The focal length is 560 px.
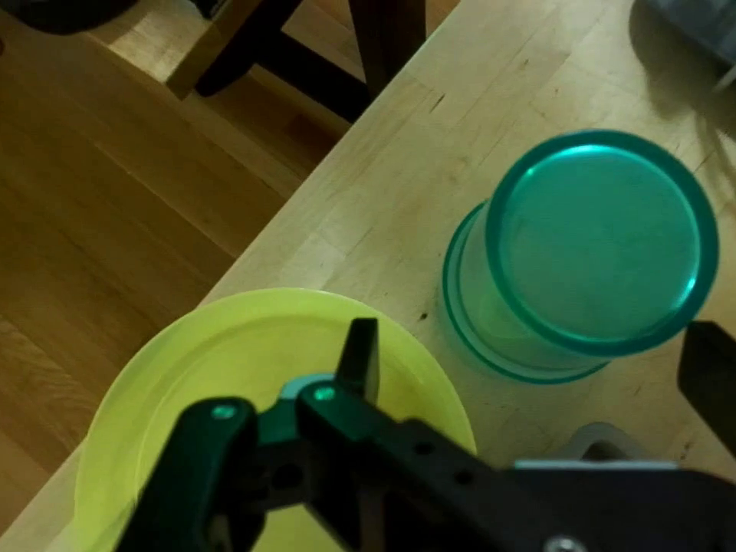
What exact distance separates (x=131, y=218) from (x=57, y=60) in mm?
427

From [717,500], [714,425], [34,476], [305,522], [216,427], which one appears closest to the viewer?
[717,500]

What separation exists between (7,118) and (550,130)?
143.8 cm

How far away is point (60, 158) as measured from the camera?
4.386 feet

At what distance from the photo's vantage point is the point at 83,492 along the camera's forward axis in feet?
0.89

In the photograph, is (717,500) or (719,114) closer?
(717,500)

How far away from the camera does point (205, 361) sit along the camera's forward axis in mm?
292

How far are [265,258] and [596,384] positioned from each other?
182mm

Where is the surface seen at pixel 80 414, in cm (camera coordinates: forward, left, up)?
(123.3, 59.5, -28.9)

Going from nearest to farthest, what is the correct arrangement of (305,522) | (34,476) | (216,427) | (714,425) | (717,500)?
1. (717,500)
2. (216,427)
3. (714,425)
4. (305,522)
5. (34,476)

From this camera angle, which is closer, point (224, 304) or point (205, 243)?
point (224, 304)

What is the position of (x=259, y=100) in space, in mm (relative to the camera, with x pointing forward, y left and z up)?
(1295, 241, 394)

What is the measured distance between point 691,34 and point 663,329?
7.87 inches

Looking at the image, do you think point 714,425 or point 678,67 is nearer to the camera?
point 714,425

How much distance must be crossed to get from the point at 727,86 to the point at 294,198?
244 mm

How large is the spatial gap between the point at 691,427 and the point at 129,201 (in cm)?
126.0

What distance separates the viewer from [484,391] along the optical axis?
279 mm

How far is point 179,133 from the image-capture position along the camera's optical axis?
1308mm

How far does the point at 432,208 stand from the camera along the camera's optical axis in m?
0.30

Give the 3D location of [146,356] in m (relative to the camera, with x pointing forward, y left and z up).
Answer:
(0.280, 0.105, -0.038)

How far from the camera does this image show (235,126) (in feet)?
4.24

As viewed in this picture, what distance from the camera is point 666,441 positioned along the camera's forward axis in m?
0.27

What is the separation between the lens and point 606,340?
0.15m
